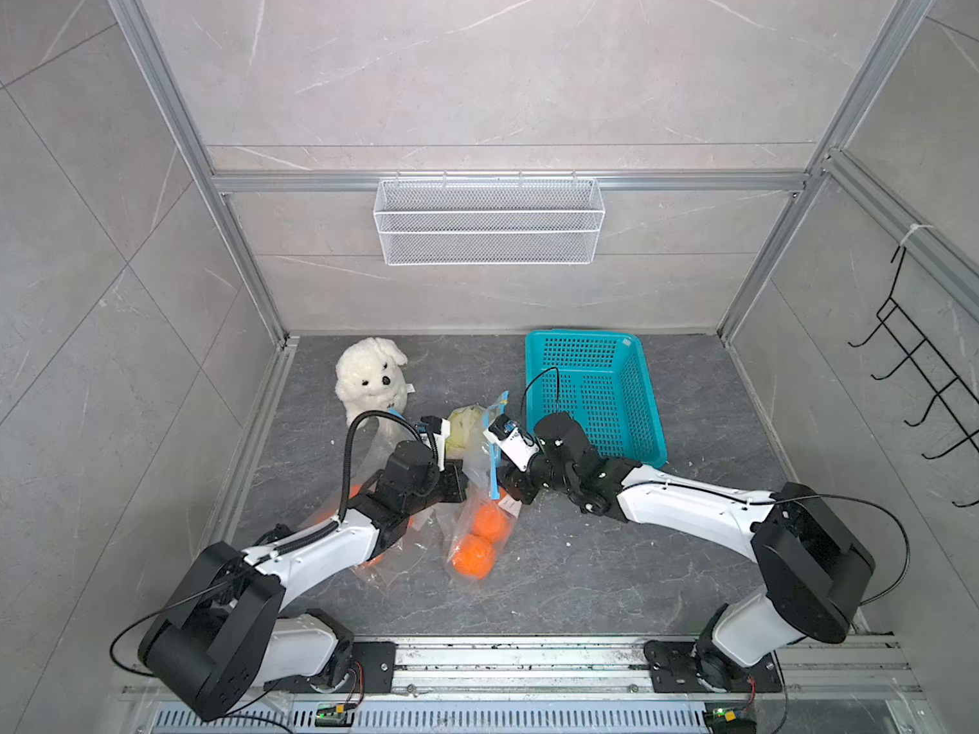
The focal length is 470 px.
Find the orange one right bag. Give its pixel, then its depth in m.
(488, 524), 0.839 m
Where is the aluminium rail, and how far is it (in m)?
(427, 667), 0.762 m
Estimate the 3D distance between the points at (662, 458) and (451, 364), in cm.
53.8
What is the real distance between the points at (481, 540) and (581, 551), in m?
0.192
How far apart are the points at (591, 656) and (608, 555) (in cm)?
17.2
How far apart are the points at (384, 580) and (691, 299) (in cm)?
97.1
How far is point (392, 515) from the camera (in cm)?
64.4
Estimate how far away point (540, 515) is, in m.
0.918
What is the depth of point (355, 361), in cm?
89.8
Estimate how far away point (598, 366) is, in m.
1.133
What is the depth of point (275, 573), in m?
0.465
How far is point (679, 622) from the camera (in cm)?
80.0
